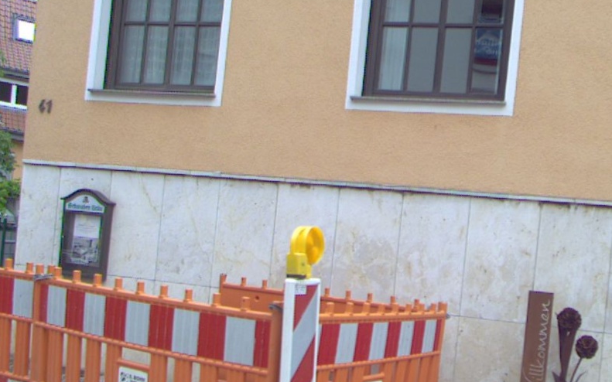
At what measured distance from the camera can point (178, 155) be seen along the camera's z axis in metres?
7.66

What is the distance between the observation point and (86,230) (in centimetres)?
802

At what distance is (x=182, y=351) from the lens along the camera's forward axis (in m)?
4.64

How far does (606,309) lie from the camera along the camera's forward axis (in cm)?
581

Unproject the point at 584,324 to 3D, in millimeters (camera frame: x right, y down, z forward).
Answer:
(2217, 1009, 5779)

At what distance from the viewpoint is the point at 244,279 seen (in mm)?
7125

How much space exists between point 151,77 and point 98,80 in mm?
493

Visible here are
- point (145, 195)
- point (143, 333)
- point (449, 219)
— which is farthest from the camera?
point (145, 195)

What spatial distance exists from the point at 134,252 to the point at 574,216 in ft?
13.9

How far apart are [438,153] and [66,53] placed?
4.00m

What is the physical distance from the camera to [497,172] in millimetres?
6308

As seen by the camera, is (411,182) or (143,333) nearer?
(143,333)

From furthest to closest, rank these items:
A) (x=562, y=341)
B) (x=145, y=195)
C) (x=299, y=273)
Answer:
(x=145, y=195)
(x=299, y=273)
(x=562, y=341)

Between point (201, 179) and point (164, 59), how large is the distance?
1.50m

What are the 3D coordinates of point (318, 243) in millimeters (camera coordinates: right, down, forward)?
(124, 453, 6969)

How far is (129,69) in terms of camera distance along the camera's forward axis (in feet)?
27.3

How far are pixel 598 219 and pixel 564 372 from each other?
48.3 inches

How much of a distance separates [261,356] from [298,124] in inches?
126

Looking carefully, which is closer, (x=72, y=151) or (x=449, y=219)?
(x=449, y=219)

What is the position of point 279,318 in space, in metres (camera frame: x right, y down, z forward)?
(-0.22, 1.08, 6.81)

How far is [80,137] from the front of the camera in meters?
8.14

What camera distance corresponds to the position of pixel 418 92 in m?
6.95

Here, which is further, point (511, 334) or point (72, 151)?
point (72, 151)
